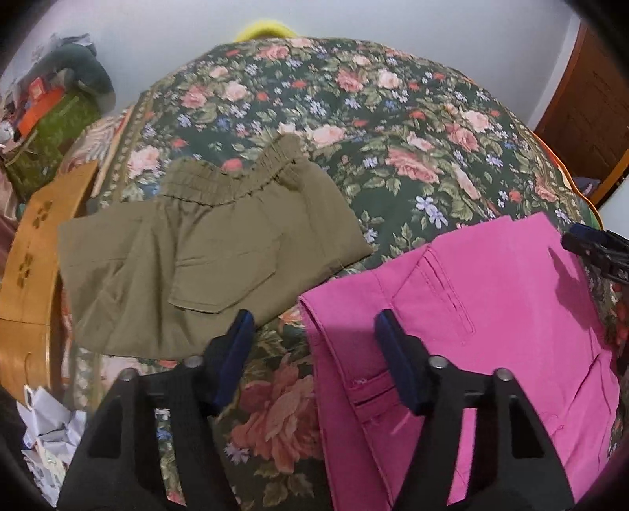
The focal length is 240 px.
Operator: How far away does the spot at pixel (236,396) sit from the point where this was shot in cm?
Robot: 11.5
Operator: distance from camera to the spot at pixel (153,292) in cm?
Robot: 18.6
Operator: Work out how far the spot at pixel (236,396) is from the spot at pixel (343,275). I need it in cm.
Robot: 9.4
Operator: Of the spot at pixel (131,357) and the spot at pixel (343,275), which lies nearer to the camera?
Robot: spot at pixel (343,275)
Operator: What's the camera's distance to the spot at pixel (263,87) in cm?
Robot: 31.8
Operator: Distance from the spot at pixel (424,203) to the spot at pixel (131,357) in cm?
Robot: 28.6
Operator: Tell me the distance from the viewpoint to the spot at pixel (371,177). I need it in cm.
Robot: 18.4
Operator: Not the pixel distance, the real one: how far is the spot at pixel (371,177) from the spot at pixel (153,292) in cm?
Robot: 21.8
